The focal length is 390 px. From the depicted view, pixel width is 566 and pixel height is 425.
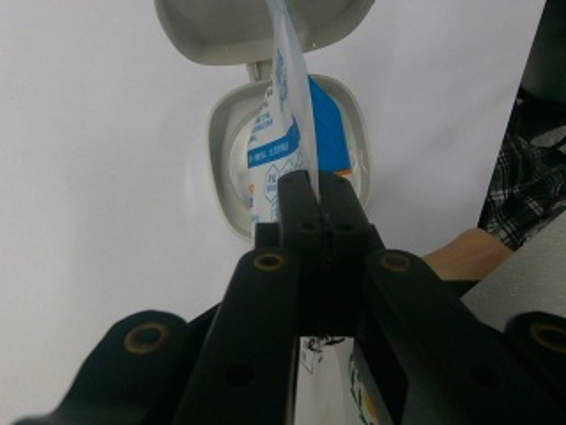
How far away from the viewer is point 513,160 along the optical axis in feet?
1.273

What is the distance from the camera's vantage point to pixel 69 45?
0.880 feet

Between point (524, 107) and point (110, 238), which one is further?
point (524, 107)

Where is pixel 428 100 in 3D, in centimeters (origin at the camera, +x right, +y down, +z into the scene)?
(10.9, -8.4, 28.5)

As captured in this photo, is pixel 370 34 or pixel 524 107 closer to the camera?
pixel 370 34

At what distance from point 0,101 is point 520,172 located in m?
0.460

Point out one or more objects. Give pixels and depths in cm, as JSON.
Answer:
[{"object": "grey container", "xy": [221, 147], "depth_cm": 18.3}]

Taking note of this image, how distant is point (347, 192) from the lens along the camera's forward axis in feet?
0.373

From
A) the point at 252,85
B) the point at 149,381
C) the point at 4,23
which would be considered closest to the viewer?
the point at 149,381

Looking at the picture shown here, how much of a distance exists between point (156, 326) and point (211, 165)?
0.119 meters

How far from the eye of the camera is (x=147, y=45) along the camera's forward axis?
27.0 cm

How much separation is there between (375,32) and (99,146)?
0.216m

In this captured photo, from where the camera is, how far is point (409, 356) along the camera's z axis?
60 millimetres

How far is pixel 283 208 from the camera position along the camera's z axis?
0.326 feet

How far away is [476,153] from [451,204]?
0.142ft

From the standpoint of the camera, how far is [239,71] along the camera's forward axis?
0.274m

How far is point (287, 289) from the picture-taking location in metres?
0.071

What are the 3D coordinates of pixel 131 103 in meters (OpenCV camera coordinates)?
(-0.107, -0.077, 0.272)
